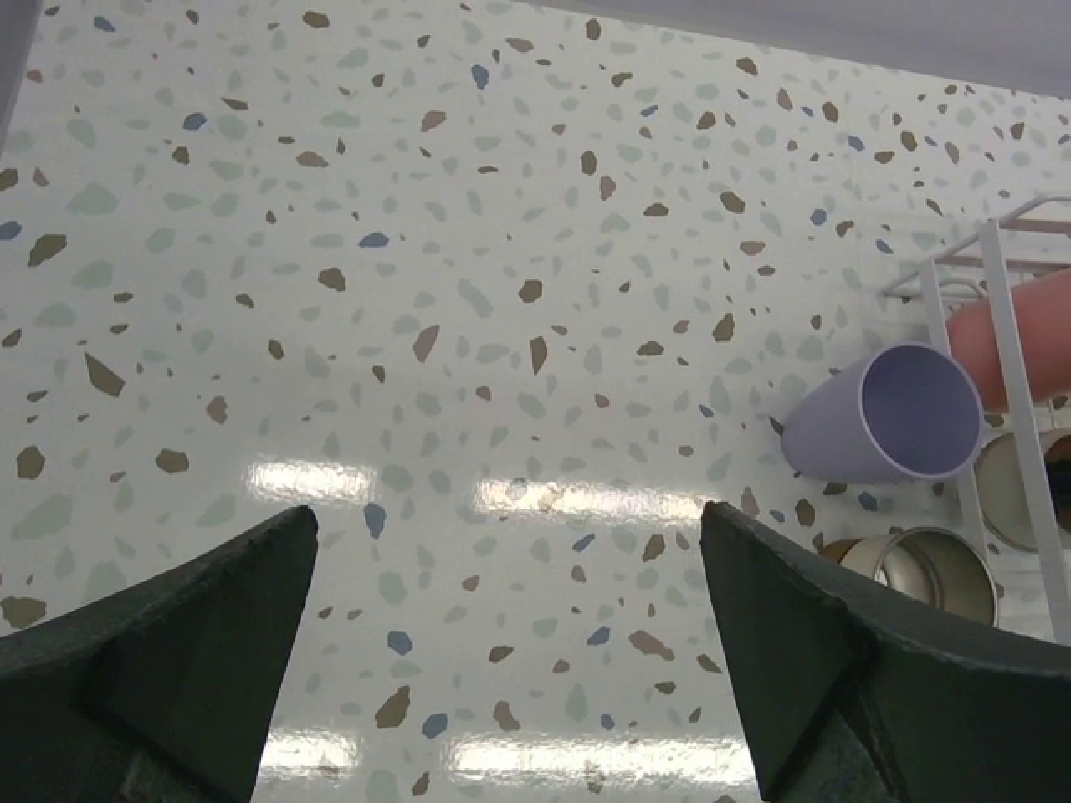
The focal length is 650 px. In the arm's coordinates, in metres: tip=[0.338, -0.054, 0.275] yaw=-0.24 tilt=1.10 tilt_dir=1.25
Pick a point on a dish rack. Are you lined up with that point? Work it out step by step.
Dish rack: at (924, 285)
Going straight down, the gripper lands at: (463, 554)
Offset right in the picture ≈ 0.311 m
Offset up in the picture ≈ 0.180 m
Picture right, in the arm's axes = (cos(yaw), sin(yaw)) = (cos(-0.24), sin(-0.24)) = (0.971, -0.238)
Picture up, in the arm's axes = (-sin(yaw), cos(yaw)) = (0.238, 0.971)
Move = offset right × picture right + offset up × picture up = 0.311 × (0.971, -0.238) + 0.180 × (0.238, 0.971) = (0.345, 0.101) m
Goal = tip + move = (0.338, -0.054) + (0.345, 0.101) = (0.683, 0.047) m
Distance to move = √(0.345² + 0.101²) = 0.359 m
Lined up (within 0.02 m)? 0.359 ≥ 0.02, so no
